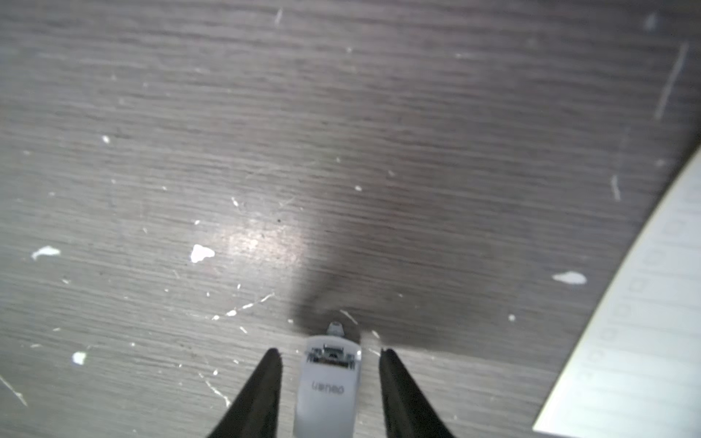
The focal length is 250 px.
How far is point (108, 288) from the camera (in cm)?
10.8
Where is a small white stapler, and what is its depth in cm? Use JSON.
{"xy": [328, 387], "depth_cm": 8.4}
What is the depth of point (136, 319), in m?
0.113
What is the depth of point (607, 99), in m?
0.064
